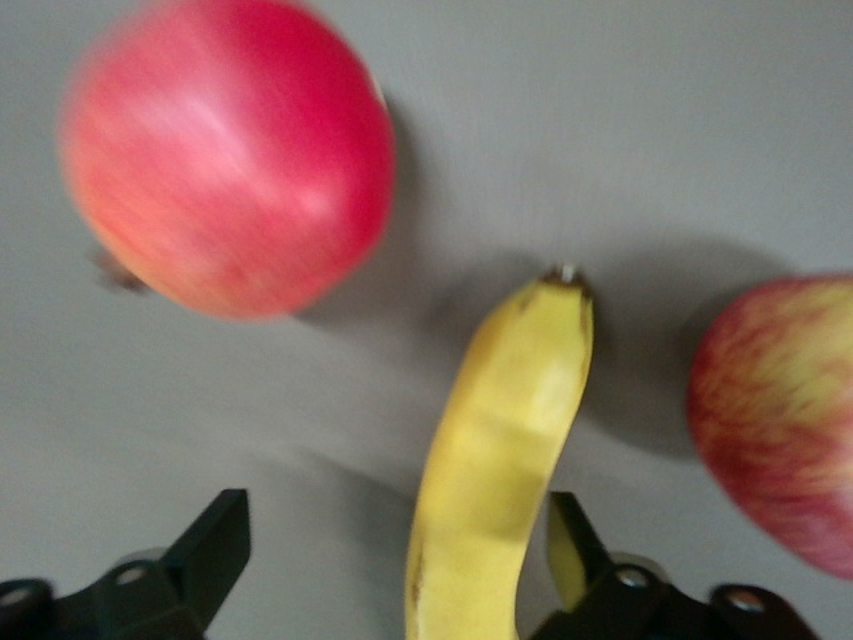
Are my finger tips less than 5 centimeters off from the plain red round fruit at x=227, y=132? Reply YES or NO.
NO

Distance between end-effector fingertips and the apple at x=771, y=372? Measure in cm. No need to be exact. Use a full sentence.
Measured from the fingertips, the apple at x=771, y=372 is 11 centimeters away.

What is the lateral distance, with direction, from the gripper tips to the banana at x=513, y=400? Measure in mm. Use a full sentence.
The lateral shift required before the jaws line up with the banana at x=513, y=400 is 33 millimeters right.

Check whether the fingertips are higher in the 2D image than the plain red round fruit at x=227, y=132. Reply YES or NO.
NO.

